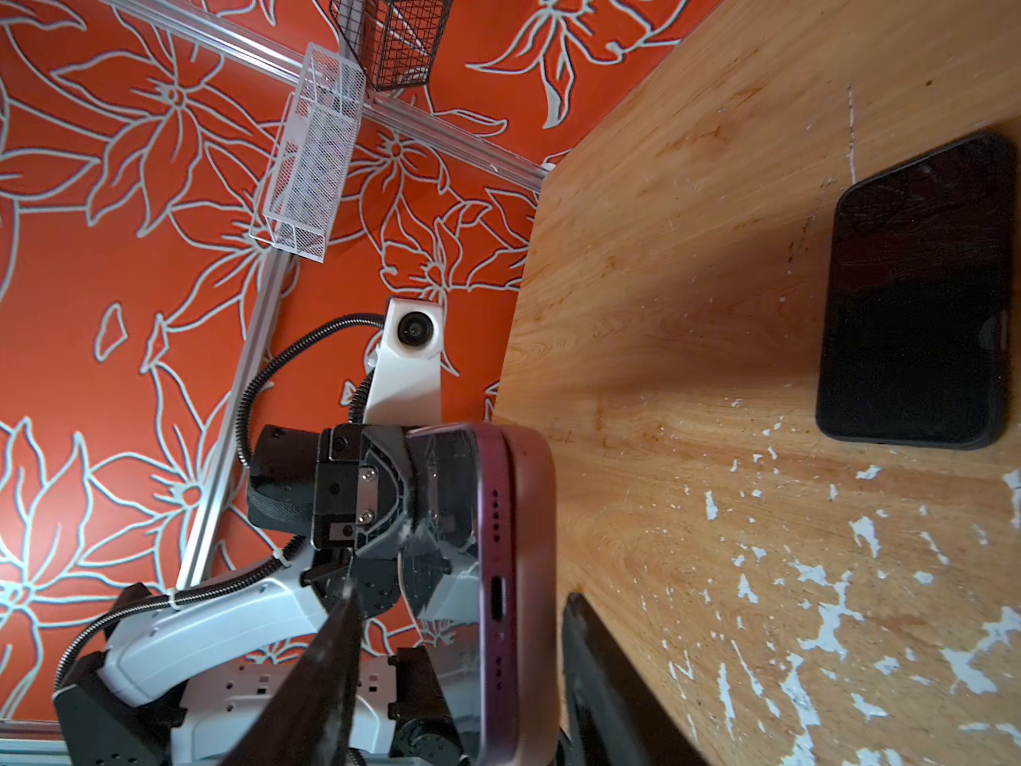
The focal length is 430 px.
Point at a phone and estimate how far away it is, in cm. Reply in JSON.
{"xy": [924, 221], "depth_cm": 23.1}
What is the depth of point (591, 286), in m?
0.56
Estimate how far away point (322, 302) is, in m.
0.76
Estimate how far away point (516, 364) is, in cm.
74.1
